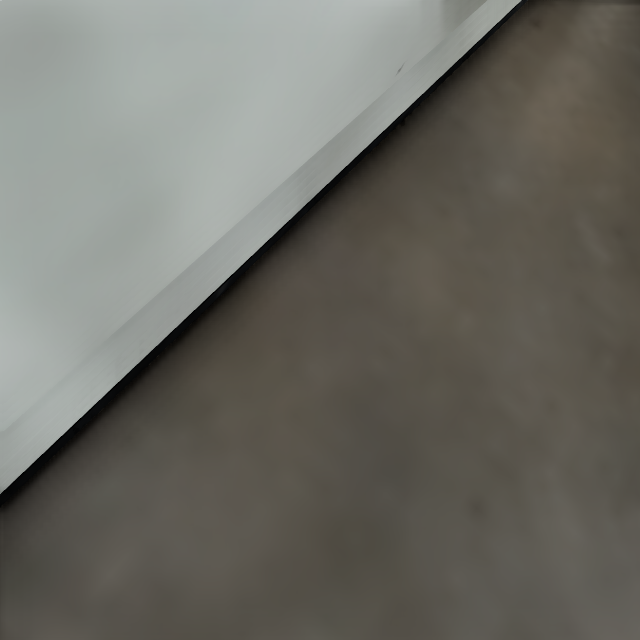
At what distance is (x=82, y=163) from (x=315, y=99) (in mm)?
184

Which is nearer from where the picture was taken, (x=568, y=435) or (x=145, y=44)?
(x=145, y=44)

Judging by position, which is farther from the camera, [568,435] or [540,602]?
[568,435]

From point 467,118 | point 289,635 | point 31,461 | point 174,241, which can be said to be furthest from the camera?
point 467,118

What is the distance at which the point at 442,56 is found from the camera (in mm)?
546

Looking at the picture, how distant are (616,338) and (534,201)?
201mm

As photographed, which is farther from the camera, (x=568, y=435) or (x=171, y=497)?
(x=568, y=435)

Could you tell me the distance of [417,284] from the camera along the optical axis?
1.789ft

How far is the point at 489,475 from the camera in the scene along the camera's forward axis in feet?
1.603

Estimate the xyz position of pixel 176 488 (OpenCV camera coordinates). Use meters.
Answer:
(-0.126, 0.148, 0.419)

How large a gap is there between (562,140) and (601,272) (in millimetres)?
206

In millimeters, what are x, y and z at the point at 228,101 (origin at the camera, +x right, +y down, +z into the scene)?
(-43, -103, 226)

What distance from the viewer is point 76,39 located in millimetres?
136

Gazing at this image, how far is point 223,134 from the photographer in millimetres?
245

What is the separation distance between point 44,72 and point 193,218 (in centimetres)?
15.2

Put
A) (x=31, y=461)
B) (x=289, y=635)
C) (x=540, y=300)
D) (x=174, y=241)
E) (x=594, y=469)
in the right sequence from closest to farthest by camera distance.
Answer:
1. (x=174, y=241)
2. (x=31, y=461)
3. (x=289, y=635)
4. (x=594, y=469)
5. (x=540, y=300)

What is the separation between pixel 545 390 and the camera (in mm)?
537

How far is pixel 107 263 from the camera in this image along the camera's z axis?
24.0cm

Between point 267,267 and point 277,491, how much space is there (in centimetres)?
22.5

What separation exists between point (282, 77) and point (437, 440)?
37.2 cm

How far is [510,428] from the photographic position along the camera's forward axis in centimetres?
51.2

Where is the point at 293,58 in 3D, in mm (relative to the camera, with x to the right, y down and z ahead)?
(-14, -136, 249)

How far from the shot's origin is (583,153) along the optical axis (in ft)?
2.237
